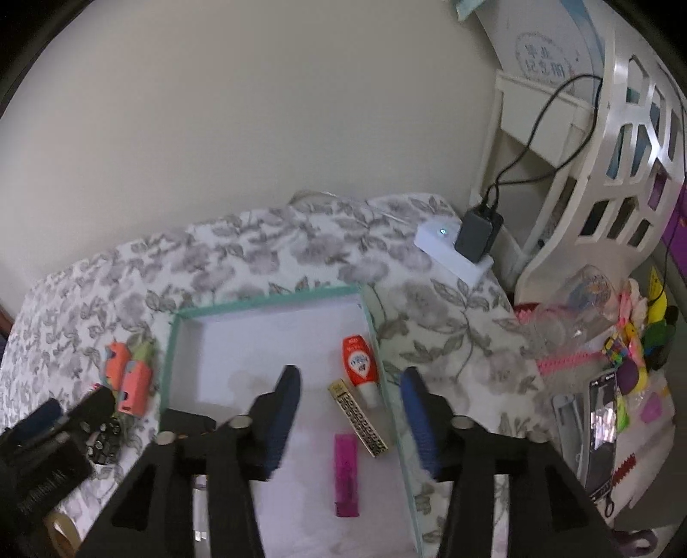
which nearer the point at [395, 294] vs the magenta bar near [346, 474]: the magenta bar near [346, 474]
the point at [122, 271] or the point at [434, 340] farther away: the point at [122, 271]
depth at the point at [400, 101]: 33.9 cm
depth at the point at [420, 144]: 40.6 cm
the point at [369, 111] depth estimate: 35.3 cm
